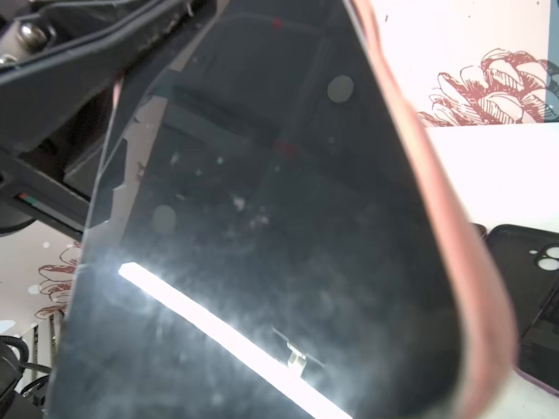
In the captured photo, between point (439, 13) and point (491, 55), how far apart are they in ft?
0.36

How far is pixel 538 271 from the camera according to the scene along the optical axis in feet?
0.93

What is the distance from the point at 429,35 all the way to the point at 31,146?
0.65 metres

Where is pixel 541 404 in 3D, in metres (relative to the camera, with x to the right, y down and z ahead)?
(0.185, 0.129, 0.209)

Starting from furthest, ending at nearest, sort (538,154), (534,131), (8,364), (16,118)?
(534,131) > (538,154) > (8,364) > (16,118)

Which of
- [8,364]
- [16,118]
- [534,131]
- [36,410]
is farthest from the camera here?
[534,131]

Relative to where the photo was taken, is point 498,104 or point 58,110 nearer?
point 58,110

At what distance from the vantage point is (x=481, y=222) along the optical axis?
0.37 metres

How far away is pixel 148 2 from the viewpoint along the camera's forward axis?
10.9cm

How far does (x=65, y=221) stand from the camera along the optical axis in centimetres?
12.9

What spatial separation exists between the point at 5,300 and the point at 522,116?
968 mm

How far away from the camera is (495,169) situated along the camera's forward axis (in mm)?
440

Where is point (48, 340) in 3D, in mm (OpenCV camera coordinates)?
(-408, 218, 548)

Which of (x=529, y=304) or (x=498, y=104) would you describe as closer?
(x=529, y=304)

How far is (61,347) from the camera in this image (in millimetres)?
50

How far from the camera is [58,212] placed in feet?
0.41

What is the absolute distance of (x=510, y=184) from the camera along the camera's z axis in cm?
40.1

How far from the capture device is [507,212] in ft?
1.19

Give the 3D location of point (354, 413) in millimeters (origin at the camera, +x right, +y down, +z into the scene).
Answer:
(7, 18, 28)

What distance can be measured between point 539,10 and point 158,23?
0.58m

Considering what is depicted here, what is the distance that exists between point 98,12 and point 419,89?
2.089ft

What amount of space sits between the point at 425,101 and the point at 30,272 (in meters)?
0.83

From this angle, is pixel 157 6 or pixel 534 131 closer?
pixel 157 6
